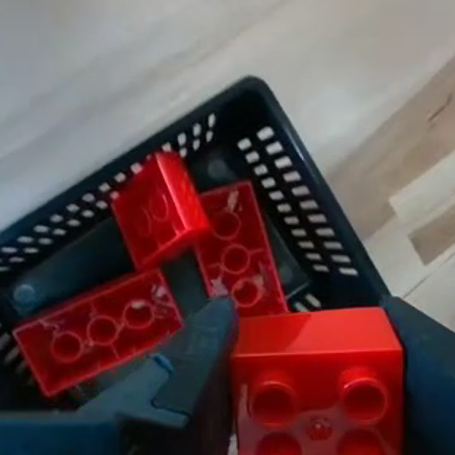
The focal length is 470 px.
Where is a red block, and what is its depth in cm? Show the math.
Pixel: (317, 397)
Opposite edges: (235, 403), (403, 403)
Apparent size = 403 - 235 = 168 px
True size ≈ 3.1 cm
Depth = focal length × true size / apparent size = 470 × 3.1 / 168 = 8.7 cm
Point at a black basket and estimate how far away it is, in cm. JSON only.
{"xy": [277, 178], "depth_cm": 20.7}
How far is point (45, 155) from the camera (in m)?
0.210
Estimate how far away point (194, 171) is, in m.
0.224
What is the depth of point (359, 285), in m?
0.202
